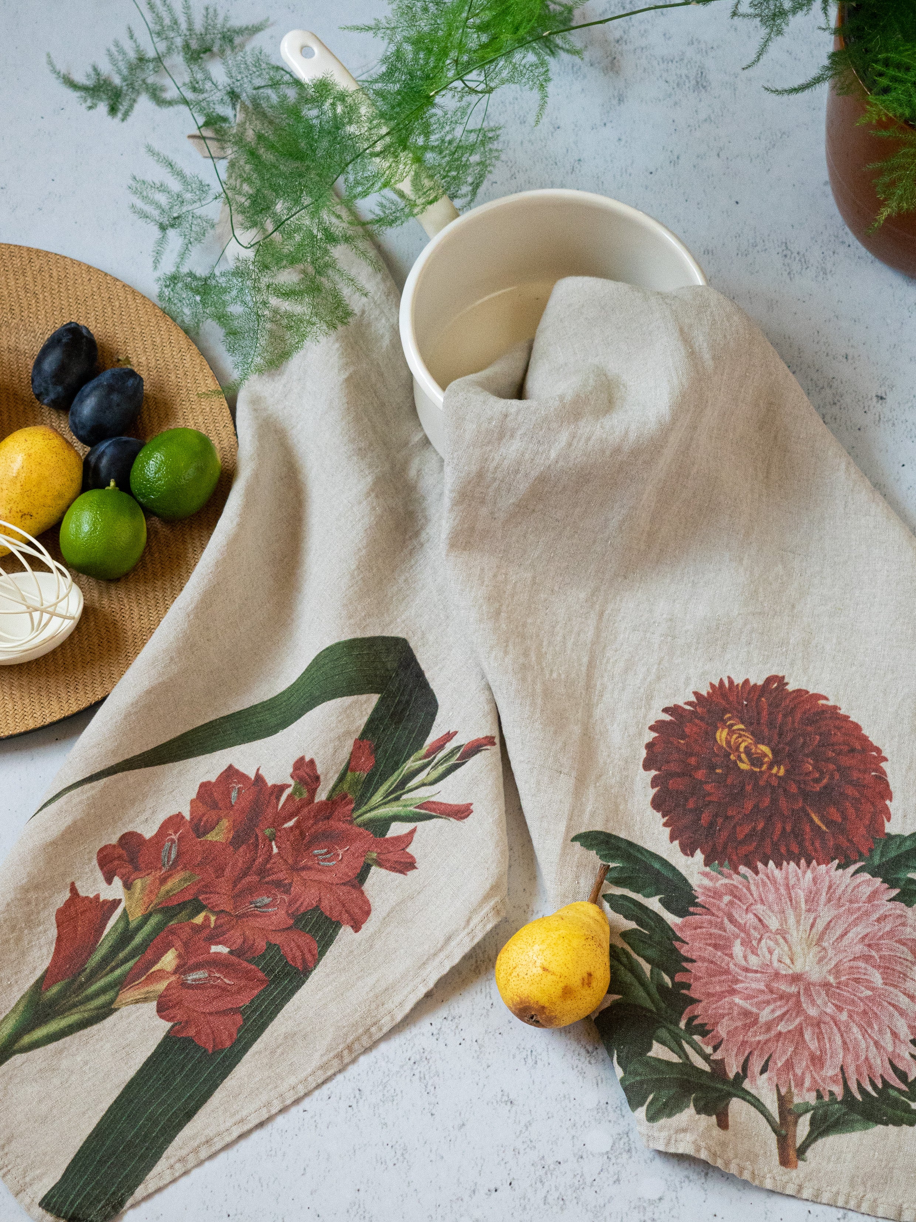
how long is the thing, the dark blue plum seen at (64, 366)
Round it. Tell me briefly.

Looks like 0.05 meters.

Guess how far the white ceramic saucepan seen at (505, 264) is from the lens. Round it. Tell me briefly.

0.75 meters.

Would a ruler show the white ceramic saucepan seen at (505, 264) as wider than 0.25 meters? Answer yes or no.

No.

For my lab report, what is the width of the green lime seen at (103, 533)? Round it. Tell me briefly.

The green lime seen at (103, 533): about 0.05 meters.

